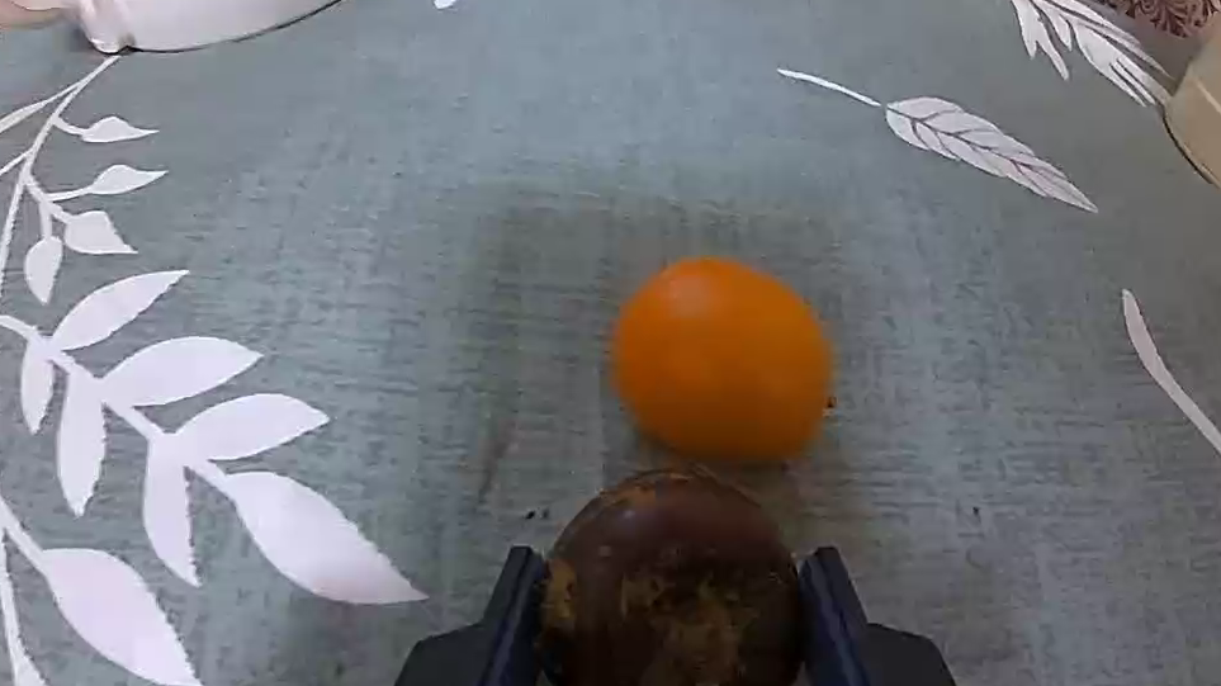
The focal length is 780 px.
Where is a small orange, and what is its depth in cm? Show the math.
Pixel: (722, 360)
Endpoints: (611, 360), (829, 360)
Size in the image = 829 − 611 = 218 px
Physical size ≈ 3.9 cm
Depth = focal length × physical size / size in the image = 780 × 3.9 / 218 = 14.0 cm
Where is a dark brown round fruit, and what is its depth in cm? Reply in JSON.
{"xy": [672, 646], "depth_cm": 10.3}
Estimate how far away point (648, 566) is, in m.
0.106
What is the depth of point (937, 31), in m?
0.296
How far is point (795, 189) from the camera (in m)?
0.206
